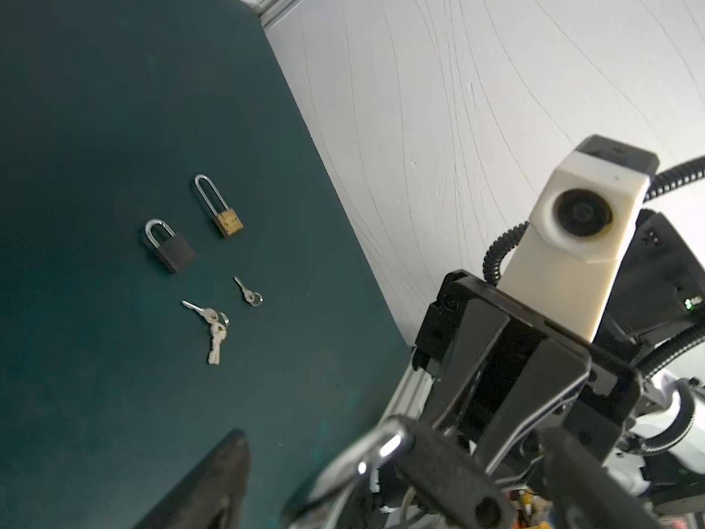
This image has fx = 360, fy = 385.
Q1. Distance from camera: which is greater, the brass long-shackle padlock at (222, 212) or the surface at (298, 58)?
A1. It would be the surface at (298, 58).

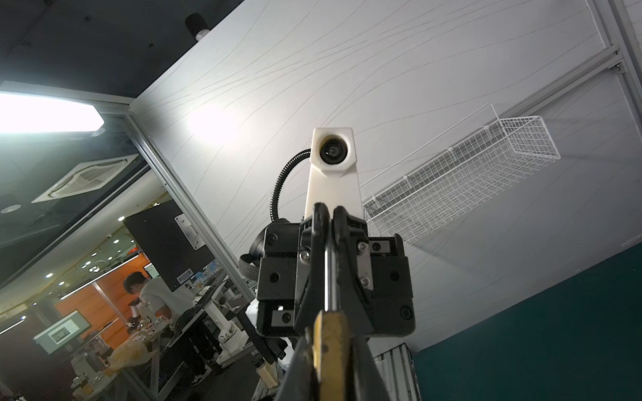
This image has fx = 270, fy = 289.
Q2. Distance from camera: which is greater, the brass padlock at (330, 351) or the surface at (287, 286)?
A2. It would be the surface at (287, 286).

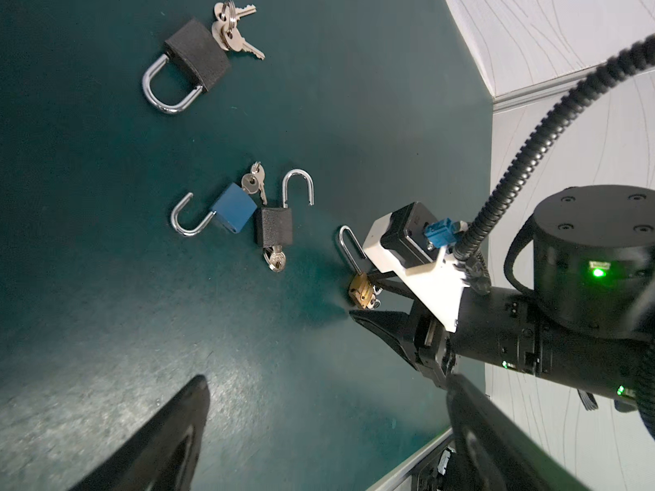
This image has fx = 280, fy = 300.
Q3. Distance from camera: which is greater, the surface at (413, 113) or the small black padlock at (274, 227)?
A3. It would be the surface at (413, 113).

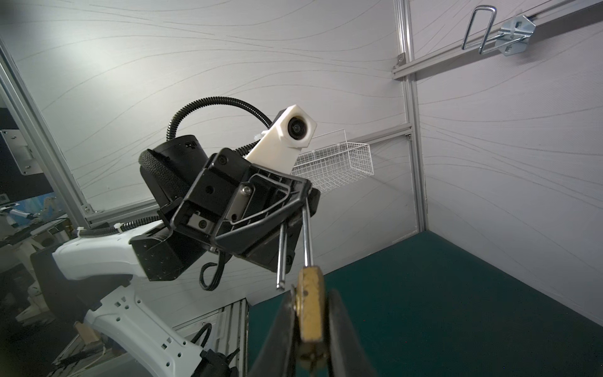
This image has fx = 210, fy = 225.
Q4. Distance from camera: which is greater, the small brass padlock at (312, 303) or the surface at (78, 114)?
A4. It would be the surface at (78, 114).

